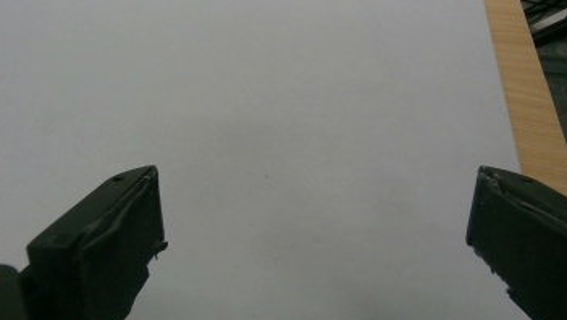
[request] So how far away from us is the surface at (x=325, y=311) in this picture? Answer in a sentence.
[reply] The surface at (x=325, y=311) sits about 13.3 centimeters away.
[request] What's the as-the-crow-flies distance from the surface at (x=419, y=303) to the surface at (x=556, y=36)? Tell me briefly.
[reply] Roughly 135.2 centimeters in a straight line.
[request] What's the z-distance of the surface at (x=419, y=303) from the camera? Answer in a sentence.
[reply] It's about 13.5 centimeters away.
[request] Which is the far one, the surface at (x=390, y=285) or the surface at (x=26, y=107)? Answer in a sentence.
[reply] I'd go with the surface at (x=26, y=107).
